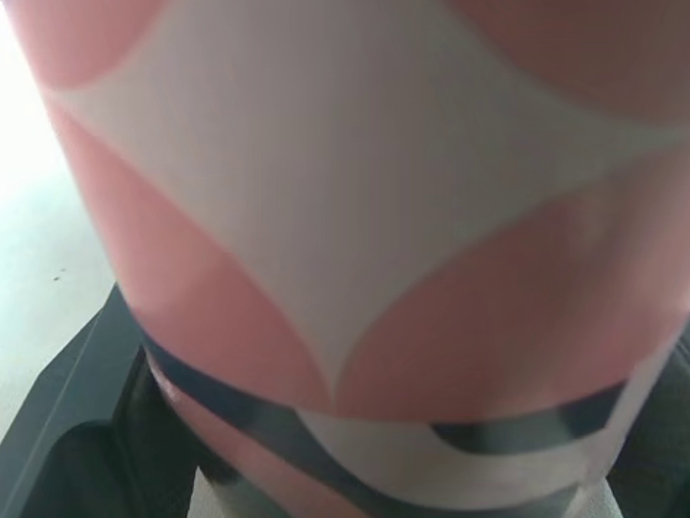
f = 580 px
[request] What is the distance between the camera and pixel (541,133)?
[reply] 4.0 centimetres
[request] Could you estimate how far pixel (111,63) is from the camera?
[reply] 4.4 centimetres
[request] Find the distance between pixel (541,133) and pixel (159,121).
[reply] 2.9 centimetres
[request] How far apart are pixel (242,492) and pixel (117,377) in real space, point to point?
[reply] 1.8 centimetres
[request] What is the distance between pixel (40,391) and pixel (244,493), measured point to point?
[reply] 2.4 centimetres
